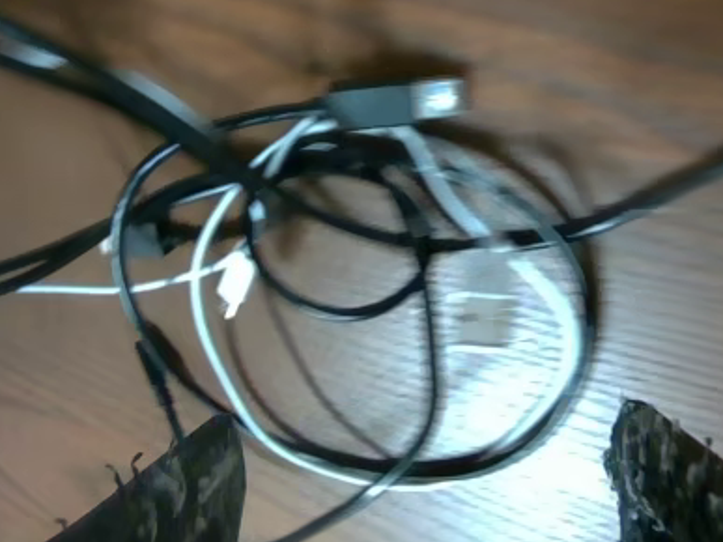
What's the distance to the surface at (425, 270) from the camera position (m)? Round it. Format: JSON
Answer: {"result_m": 0.20}
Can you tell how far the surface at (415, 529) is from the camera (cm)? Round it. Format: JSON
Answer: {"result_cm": 24}
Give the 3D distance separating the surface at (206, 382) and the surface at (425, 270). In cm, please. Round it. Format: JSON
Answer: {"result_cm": 12}
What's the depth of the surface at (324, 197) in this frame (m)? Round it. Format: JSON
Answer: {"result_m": 0.21}
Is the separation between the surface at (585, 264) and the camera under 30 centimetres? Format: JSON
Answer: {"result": true}
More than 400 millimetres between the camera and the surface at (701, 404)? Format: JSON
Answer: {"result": false}
